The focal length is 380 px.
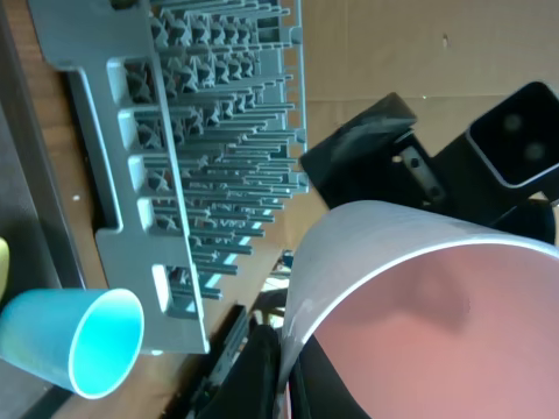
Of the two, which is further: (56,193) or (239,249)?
(239,249)

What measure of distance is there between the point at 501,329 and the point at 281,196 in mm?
608

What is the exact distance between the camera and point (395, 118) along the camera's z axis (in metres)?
0.189

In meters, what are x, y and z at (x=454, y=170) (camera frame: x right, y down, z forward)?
(0.096, -0.021, 0.207)

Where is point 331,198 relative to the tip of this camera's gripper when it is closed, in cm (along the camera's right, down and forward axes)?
(3.0, -4.0, 11.8)

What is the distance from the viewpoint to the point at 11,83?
0.276m

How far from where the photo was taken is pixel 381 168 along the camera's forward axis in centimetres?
22.2

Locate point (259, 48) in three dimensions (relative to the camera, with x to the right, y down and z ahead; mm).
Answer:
(-30, -241, 564)

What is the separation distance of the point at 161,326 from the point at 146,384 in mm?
121

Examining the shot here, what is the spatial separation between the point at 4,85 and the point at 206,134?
0.899ft

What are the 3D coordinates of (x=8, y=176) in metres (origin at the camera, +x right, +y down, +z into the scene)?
(-0.203, -0.025, 0.280)

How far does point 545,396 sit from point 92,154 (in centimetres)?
35.6

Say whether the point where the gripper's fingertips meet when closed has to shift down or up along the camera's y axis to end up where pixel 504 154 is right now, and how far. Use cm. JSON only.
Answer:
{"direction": "up", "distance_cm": 6.2}

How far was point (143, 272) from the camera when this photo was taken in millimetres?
375

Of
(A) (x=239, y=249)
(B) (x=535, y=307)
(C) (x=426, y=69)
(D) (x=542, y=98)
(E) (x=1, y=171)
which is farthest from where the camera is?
(C) (x=426, y=69)

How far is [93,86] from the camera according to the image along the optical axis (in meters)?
0.306

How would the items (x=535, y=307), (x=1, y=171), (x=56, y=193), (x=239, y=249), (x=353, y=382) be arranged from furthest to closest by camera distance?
1. (x=239, y=249)
2. (x=56, y=193)
3. (x=1, y=171)
4. (x=353, y=382)
5. (x=535, y=307)

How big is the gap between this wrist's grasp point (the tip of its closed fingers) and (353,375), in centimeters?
5.2

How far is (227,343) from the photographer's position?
0.656 metres

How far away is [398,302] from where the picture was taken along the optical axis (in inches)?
5.51

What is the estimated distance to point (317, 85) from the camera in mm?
845

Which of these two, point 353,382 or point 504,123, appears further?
point 504,123

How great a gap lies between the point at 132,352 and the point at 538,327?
291 mm

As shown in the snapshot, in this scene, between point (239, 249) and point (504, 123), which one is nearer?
point (504, 123)

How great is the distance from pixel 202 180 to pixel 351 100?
0.477 metres

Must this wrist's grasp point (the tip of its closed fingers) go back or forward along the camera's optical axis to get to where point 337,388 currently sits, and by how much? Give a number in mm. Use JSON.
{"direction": "back", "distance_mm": 30}

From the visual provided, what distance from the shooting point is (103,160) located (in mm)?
332
